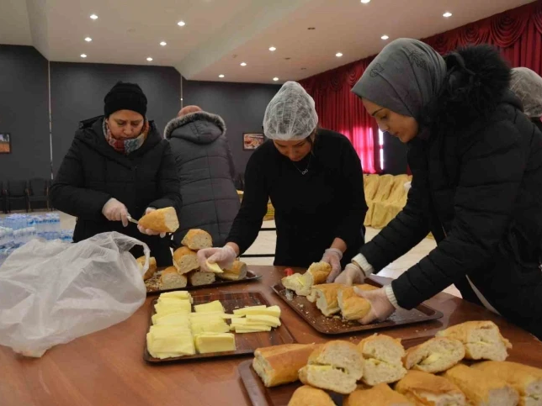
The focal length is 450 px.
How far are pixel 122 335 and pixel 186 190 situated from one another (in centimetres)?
215

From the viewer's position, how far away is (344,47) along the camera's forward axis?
33.7ft

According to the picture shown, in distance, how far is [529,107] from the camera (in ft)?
7.90

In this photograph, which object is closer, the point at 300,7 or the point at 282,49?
the point at 300,7

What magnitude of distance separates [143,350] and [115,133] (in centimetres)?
139

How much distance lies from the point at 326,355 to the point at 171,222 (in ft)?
4.06

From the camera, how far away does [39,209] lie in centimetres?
1248

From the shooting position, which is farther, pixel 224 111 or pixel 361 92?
pixel 224 111

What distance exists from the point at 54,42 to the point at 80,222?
9828 mm

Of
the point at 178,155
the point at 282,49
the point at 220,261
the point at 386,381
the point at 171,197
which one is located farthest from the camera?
the point at 282,49

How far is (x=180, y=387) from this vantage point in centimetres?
111

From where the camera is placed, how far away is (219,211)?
3532mm

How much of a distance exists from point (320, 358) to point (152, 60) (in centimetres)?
1310

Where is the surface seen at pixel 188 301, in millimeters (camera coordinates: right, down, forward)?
(-307, 364, 1665)

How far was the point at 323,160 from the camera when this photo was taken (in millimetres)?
2284

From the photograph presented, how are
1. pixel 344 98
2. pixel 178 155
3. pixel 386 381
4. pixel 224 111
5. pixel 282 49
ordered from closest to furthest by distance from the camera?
pixel 386 381 → pixel 178 155 → pixel 282 49 → pixel 344 98 → pixel 224 111

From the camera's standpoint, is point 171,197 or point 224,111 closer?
point 171,197

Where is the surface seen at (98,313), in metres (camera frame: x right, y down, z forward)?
(-0.57, 0.37, 1.49)

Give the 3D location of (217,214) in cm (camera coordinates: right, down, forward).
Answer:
(-42, 9, 352)

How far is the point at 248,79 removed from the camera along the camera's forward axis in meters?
14.2

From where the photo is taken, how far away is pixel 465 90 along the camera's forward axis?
1288 mm

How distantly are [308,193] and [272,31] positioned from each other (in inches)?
286

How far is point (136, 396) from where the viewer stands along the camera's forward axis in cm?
107
